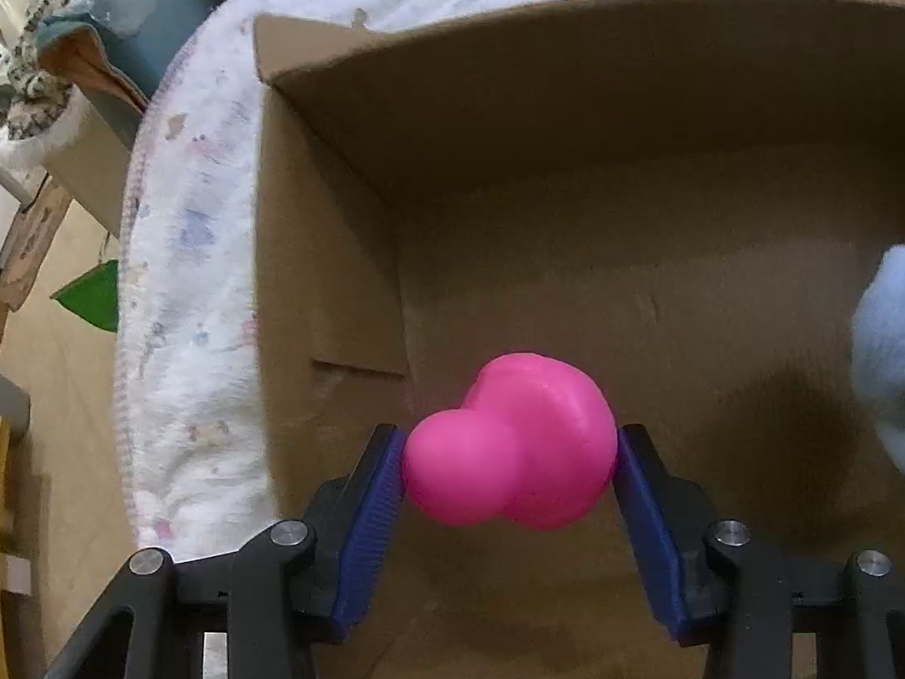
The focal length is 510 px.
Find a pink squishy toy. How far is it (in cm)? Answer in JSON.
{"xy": [526, 449], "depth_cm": 10.6}
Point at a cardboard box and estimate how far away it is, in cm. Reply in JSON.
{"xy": [663, 190], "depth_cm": 20.8}
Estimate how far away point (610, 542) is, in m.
0.181
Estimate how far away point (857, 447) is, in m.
0.173
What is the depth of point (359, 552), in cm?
7.9
